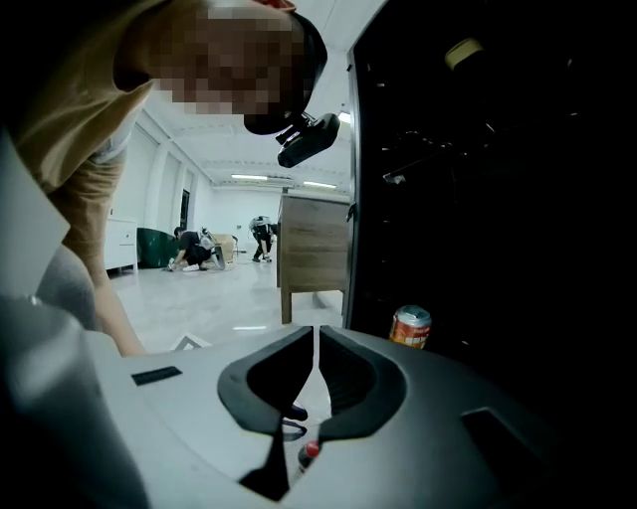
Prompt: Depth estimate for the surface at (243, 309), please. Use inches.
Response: ~37.5 inches

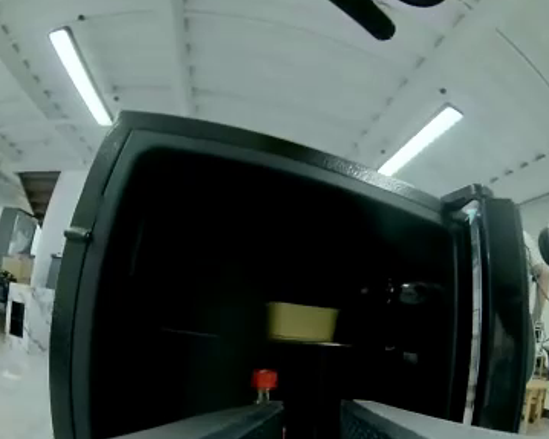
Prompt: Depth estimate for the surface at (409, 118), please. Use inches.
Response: ~79.9 inches

